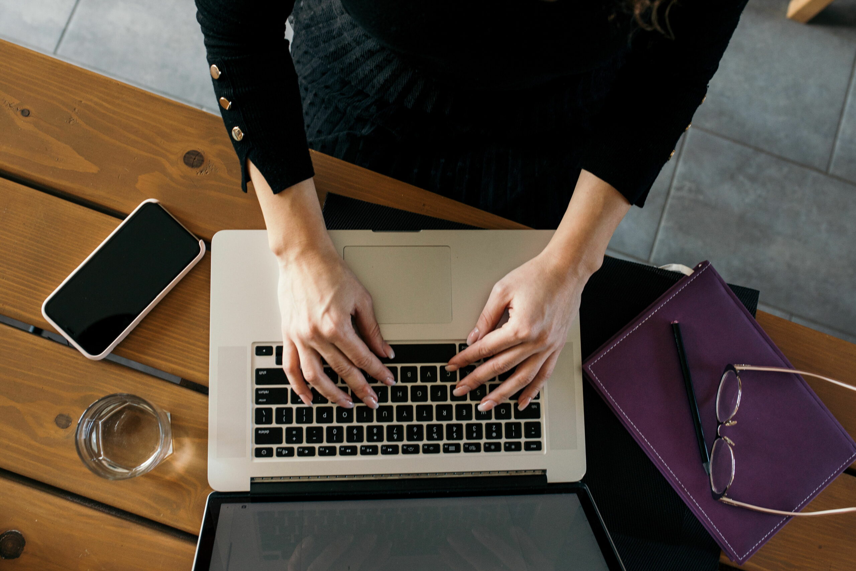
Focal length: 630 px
(1) will need to grip the pink phone case, how wide is it
Solution: 7.8 centimetres
(2) Okay, and how long is the smartphone?
Solution: 15.6 centimetres
(3) To grasp the glass of water, what opening width is needed?
Solution: 7.9 centimetres
(4) Whats the length of the laptop keyboard
Solution: 26.5 centimetres
(5) The silver laptop — depth?
Solution: 59.0 centimetres
